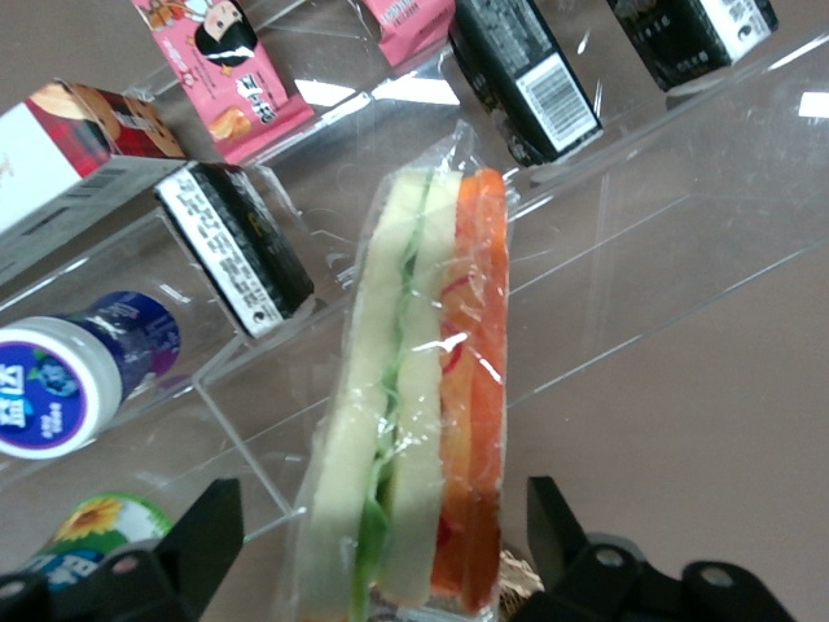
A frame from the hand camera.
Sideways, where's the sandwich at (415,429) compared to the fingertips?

Right 0.8 cm

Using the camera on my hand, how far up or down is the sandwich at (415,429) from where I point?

Up 2.3 cm

